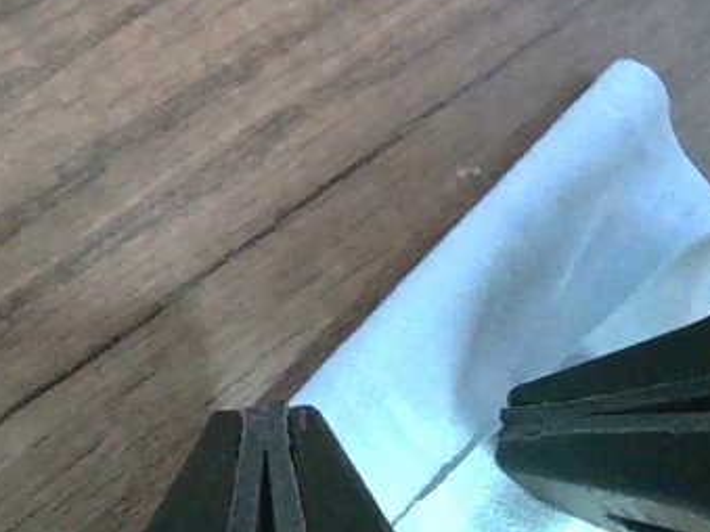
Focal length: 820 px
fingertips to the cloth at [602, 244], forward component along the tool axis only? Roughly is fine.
About 44 mm
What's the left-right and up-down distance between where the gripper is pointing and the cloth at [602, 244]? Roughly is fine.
Right by 55 mm, up by 2 mm
